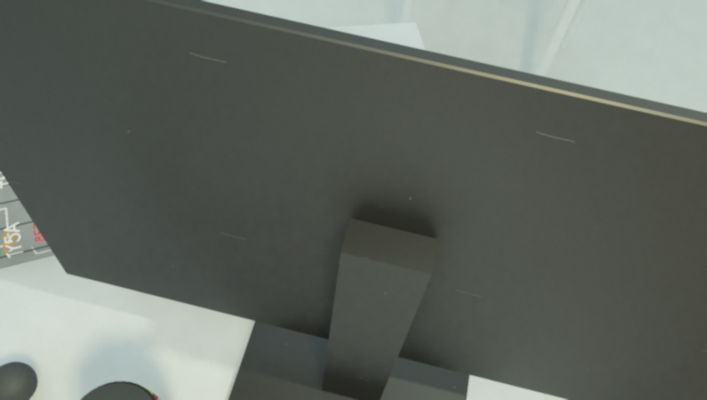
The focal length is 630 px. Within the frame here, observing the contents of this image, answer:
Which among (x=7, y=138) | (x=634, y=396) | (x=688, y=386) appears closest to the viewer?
(x=7, y=138)

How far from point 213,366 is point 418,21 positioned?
1521 mm

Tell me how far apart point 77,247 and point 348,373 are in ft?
0.822

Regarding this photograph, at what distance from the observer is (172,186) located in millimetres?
405

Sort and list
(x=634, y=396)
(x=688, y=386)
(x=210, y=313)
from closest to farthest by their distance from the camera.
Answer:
1. (x=688, y=386)
2. (x=634, y=396)
3. (x=210, y=313)

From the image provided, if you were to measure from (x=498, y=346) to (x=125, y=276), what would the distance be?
32.1 cm

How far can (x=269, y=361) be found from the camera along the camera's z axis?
60.6cm

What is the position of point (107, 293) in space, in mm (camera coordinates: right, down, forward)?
(-252, 96, 641)

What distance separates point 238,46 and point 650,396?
16.78 inches

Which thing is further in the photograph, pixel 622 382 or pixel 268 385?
pixel 268 385

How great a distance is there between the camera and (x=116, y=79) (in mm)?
330

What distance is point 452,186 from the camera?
13.35 inches

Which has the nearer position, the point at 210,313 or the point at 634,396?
the point at 634,396

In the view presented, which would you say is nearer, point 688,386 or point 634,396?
point 688,386

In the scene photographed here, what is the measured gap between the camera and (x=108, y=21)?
296 millimetres

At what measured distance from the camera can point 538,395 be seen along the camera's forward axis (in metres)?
0.620

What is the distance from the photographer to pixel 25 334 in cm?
61.0

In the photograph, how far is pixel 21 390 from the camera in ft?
1.807

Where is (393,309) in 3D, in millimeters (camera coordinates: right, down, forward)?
(26, 73, 418)

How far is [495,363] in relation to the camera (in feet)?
1.700

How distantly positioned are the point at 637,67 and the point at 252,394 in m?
1.703

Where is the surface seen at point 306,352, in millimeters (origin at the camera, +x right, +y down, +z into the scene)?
(-46, 149, 614)

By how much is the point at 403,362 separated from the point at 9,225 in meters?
0.427
